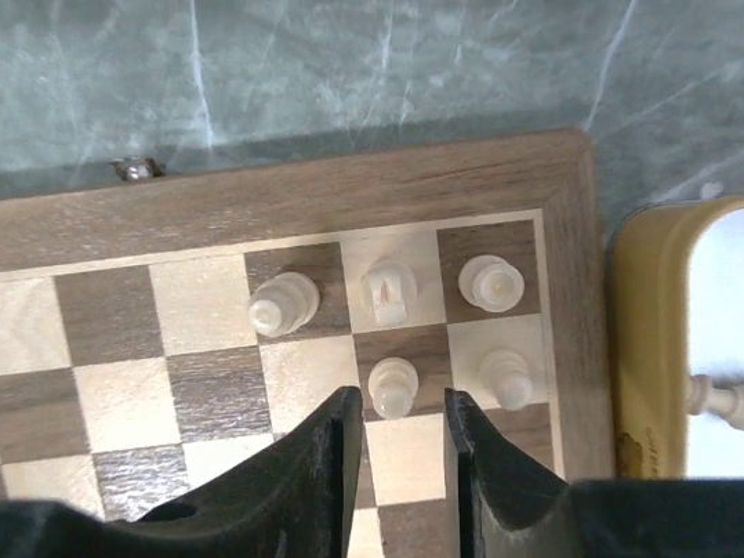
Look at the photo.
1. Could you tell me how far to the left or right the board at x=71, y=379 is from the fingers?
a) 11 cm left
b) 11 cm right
a)
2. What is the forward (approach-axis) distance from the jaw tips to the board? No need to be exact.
3 cm
